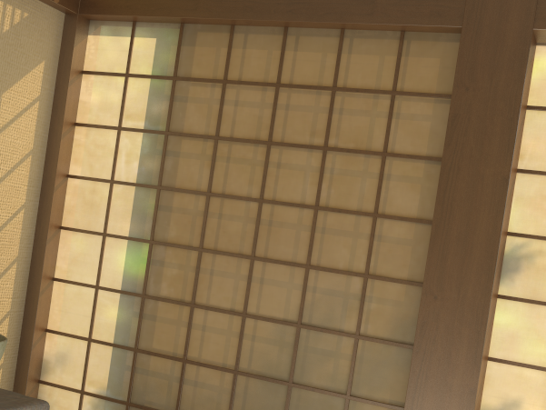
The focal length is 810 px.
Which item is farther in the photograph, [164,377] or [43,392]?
[43,392]

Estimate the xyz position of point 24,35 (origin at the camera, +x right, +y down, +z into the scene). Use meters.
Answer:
(-1.10, -0.75, 3.61)

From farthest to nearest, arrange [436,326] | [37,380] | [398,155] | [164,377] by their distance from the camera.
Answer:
[37,380], [164,377], [398,155], [436,326]

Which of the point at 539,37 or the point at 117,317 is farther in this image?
the point at 117,317

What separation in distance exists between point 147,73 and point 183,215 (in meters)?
0.69

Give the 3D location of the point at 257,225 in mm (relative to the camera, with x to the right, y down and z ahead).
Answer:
(-67, 87, 3471)

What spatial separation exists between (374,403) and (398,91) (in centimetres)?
126

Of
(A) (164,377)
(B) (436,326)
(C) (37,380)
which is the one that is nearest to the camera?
(B) (436,326)

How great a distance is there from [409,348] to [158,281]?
1177 millimetres

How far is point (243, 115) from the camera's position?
3552 mm

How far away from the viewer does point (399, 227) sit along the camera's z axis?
3242 mm

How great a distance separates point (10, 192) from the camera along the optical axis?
11.9 feet

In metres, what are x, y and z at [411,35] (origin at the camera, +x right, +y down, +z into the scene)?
(0.56, -0.68, 3.30)

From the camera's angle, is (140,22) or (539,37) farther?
(140,22)

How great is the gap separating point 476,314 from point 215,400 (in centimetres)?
120

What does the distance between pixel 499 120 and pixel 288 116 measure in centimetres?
89

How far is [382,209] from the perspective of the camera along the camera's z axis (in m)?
3.28

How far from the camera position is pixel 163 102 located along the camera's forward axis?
371 centimetres

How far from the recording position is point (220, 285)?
11.5 feet

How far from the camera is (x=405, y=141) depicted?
3267mm

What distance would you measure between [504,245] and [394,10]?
3.35 feet

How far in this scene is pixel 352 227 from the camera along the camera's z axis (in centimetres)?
332

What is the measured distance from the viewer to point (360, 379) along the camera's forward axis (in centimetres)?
324
